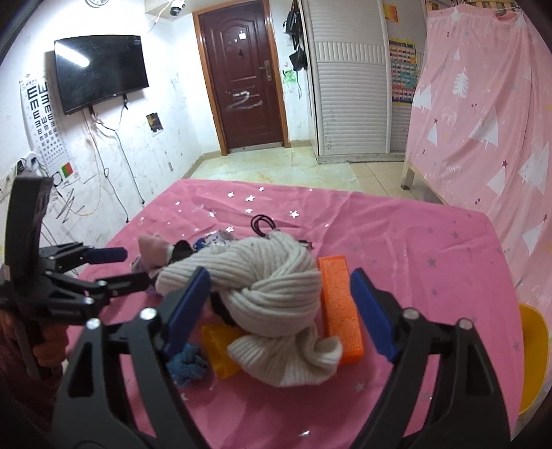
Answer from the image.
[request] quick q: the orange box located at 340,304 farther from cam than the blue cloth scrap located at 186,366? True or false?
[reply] True.
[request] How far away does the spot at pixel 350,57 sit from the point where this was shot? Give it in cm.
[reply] 143.1 cm, roughly.
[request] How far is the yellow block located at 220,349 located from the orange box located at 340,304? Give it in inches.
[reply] They're about 3.6 in apart.
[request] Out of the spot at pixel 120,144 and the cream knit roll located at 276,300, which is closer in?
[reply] Pretty sure it's the cream knit roll located at 276,300.
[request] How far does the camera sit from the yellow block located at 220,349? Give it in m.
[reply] I'd say 0.116 m.
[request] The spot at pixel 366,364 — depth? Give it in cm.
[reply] Depth: 12.1 cm.
